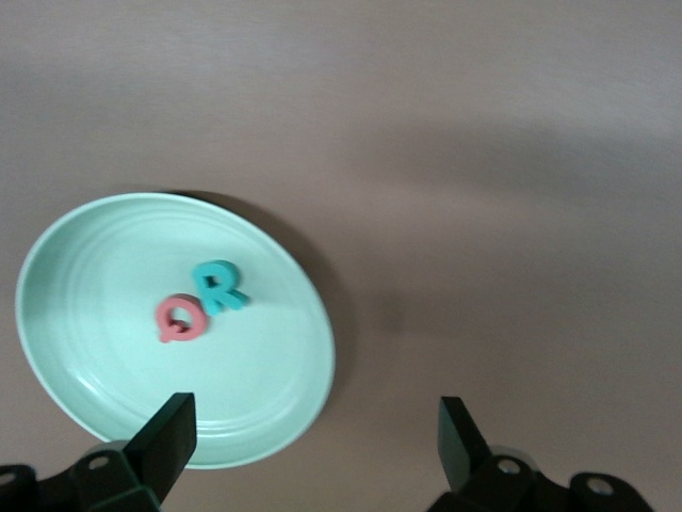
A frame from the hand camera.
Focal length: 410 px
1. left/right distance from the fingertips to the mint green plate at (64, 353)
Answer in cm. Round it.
18cm to the left.
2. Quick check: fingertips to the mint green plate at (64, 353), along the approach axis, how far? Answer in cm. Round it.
11cm.
